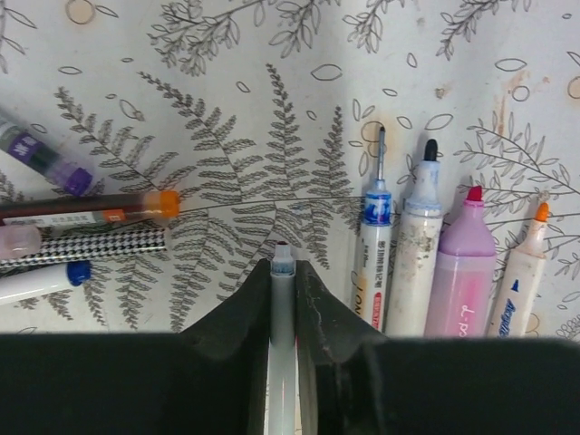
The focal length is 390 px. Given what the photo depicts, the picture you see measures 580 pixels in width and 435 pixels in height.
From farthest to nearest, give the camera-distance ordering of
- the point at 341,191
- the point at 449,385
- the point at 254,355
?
the point at 341,191 > the point at 254,355 > the point at 449,385

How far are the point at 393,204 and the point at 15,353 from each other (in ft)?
0.442

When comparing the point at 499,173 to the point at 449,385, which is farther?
the point at 499,173

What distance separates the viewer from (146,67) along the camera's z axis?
0.433 ft

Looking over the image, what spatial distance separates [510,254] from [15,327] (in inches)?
7.87

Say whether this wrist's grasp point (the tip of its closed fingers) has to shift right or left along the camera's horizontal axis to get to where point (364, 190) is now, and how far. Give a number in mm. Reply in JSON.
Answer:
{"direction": "right", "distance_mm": 30}

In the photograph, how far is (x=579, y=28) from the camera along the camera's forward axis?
140 mm

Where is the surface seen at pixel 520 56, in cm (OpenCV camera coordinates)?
(8.3, -5.8, 14.1)

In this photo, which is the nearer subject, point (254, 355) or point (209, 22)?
point (254, 355)

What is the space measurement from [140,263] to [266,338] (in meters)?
0.062

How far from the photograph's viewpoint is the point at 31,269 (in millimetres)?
145

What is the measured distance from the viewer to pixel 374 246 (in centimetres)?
14.7

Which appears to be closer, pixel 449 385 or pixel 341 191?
pixel 449 385

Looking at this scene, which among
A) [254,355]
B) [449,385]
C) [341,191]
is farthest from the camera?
[341,191]

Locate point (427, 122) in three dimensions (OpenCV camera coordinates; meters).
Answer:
(0.050, -0.035, 0.144)

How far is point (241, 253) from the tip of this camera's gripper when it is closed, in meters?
0.018

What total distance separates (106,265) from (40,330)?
39mm

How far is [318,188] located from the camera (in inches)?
5.79

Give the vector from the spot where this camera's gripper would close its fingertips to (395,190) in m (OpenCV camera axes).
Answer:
(0.042, -0.030, 0.001)

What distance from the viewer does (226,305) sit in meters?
0.099

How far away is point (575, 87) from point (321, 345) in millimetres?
143

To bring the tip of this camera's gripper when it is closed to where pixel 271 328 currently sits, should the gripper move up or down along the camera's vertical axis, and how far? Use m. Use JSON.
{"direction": "down", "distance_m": 0.018}

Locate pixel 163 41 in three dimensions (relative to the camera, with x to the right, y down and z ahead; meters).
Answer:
(-0.042, -0.059, 0.130)

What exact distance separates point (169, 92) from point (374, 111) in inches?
2.86

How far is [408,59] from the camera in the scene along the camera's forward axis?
13.8 cm

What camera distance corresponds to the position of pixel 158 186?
0.142 m

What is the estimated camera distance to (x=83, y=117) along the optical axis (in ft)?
0.440
